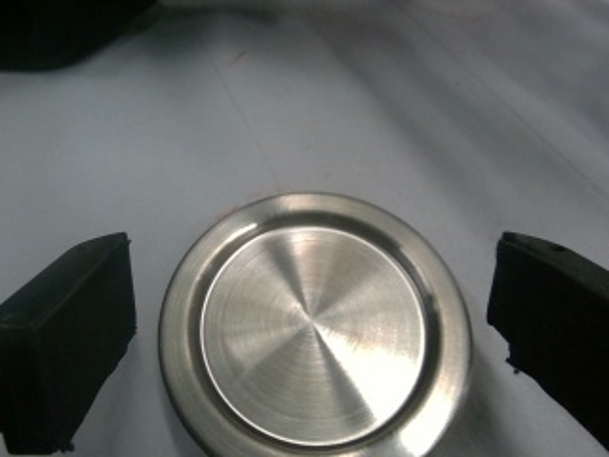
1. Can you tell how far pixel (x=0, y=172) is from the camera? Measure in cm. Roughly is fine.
Around 14 cm.
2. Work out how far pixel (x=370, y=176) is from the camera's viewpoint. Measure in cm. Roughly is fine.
Its depth is about 14 cm.
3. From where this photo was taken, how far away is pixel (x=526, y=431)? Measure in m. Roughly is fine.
0.10 m from the camera.
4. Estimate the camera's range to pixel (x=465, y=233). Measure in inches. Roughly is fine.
Somewhere near 5 in.
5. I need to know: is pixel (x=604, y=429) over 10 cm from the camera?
no
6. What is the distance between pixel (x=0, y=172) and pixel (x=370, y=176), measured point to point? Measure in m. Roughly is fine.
About 0.13 m apart.
